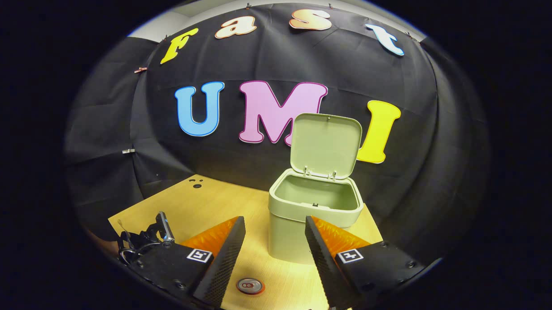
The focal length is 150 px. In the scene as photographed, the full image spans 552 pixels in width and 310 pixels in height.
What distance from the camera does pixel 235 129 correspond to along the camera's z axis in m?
0.622

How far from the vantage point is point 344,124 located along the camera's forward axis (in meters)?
0.340

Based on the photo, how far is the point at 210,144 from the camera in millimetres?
697

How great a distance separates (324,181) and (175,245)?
1.349 feet

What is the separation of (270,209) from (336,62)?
23.31 inches

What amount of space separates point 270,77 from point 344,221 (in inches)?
22.78

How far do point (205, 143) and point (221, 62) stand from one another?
48.4 centimetres

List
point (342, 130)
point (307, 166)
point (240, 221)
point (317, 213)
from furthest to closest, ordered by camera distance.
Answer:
1. point (307, 166)
2. point (342, 130)
3. point (317, 213)
4. point (240, 221)

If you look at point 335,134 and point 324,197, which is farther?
point 324,197

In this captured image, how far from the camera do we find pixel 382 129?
0.441 m

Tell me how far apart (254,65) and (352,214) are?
25.67 inches

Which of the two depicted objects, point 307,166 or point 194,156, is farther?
point 194,156

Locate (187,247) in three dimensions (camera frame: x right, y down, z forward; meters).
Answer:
(-0.062, 0.073, 0.064)

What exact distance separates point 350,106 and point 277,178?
1.579ft

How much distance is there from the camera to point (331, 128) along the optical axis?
0.356m

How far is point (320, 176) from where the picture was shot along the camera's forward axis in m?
0.410

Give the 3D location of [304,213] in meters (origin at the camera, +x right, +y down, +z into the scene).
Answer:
(0.053, 0.120, 0.239)

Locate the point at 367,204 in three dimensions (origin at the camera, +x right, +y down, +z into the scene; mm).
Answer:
(483, 291, 607)

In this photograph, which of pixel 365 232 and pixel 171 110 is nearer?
pixel 365 232

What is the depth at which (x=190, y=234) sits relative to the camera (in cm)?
37.6

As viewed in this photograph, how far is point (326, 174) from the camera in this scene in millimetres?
405

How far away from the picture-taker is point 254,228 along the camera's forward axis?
1.534ft

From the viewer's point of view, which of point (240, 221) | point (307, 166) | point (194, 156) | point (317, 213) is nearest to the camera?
point (240, 221)
